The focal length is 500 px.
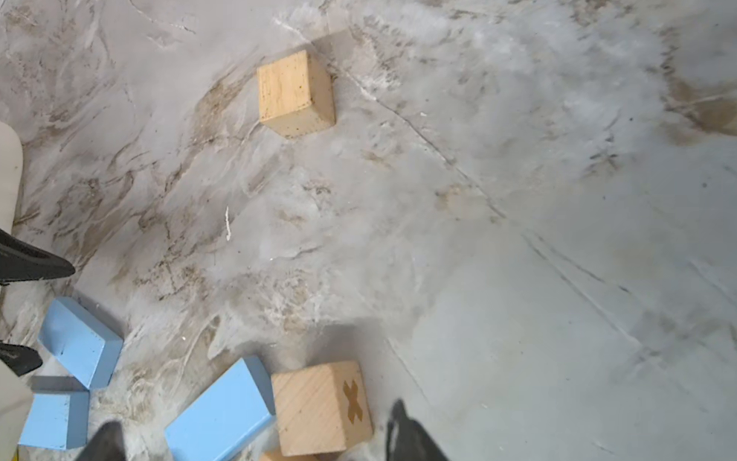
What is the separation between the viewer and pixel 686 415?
0.202m

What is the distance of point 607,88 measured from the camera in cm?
22.2

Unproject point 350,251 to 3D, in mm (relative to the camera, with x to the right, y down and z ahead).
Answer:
(-11, 8, 250)

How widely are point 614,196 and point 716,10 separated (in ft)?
0.246

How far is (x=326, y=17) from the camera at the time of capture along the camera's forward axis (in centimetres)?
27.3

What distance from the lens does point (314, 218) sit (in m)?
0.259

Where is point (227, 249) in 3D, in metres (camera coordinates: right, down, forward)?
(-0.081, 0.010, 0.275)

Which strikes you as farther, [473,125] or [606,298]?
[473,125]

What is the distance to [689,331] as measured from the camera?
0.670ft

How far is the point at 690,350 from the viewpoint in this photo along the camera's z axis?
204mm

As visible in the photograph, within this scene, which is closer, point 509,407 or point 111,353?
point 509,407

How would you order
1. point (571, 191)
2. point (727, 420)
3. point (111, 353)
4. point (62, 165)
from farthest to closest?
point (62, 165), point (111, 353), point (571, 191), point (727, 420)

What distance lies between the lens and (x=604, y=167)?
21.9cm

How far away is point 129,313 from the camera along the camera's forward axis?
29.4cm

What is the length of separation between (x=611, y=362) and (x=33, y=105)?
1.363 feet

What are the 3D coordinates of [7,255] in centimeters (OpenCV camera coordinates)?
(-18.6, 1.3, 22.8)

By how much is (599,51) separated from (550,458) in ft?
0.489

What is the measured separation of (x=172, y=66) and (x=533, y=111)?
0.222 meters

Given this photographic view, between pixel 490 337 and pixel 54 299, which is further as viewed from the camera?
pixel 54 299

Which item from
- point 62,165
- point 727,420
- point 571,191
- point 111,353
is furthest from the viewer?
point 62,165

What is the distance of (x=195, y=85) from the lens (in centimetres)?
30.0

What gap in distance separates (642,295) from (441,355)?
75 mm

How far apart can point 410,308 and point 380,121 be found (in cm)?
8.5
